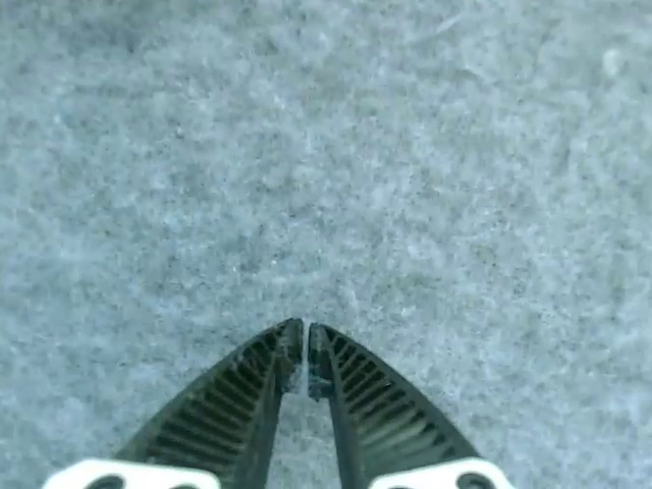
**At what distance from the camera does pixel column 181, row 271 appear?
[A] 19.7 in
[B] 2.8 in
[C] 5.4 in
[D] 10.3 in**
C

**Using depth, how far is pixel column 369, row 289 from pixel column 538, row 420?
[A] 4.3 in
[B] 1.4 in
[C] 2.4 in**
C

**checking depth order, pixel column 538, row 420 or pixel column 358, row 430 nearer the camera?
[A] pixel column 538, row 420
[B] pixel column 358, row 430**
B

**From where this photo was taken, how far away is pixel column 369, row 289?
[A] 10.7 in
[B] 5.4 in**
B

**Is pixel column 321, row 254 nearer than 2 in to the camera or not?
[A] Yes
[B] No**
B

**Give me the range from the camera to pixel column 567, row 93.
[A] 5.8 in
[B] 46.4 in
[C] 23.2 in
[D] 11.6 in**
A

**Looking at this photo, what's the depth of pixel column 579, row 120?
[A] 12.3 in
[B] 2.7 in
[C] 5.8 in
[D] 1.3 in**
C

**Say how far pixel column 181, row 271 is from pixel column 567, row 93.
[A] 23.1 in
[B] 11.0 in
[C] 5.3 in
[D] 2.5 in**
C

